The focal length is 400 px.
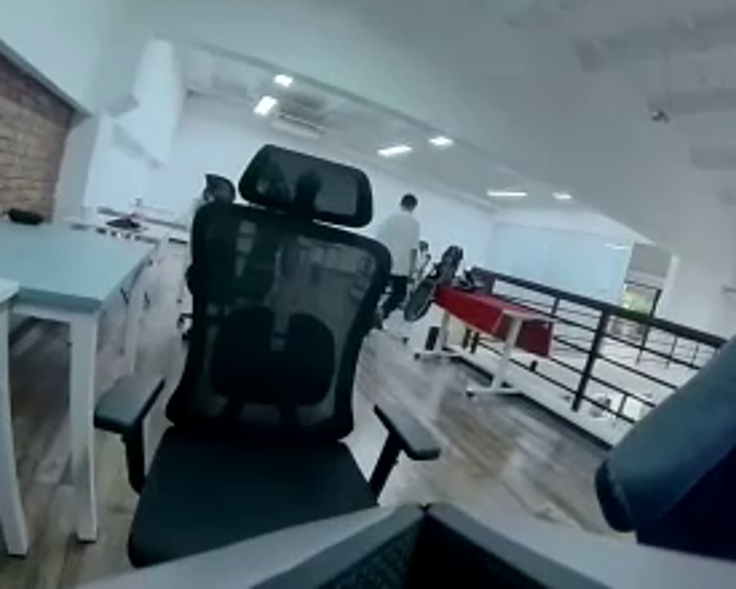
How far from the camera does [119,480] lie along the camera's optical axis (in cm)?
125.5

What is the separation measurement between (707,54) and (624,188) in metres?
1.927

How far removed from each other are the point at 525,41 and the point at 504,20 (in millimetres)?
338

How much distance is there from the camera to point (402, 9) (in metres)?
2.960

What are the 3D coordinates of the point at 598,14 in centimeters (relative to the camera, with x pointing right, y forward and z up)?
(189.5, 274.7, 242.8)

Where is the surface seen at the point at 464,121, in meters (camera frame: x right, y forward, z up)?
(0.838, 3.405, 1.556)

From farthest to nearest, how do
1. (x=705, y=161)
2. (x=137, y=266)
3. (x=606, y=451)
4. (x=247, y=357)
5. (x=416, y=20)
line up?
(x=705, y=161), (x=416, y=20), (x=606, y=451), (x=137, y=266), (x=247, y=357)

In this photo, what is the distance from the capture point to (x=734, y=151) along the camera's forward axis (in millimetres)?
3491

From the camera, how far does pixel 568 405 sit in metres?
2.860

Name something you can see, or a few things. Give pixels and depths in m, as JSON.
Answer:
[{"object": "chair", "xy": [263, 384], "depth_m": 1.002}]

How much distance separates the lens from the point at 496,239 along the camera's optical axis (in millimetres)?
5927

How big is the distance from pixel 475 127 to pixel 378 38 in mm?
1147

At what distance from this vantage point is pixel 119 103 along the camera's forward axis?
7.854 feet

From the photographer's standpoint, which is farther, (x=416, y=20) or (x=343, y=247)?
(x=416, y=20)

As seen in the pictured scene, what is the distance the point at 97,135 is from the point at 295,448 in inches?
101.50

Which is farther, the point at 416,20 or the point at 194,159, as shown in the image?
the point at 194,159

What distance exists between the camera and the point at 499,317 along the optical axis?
2.849 m

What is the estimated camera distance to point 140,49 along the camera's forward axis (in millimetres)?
2343
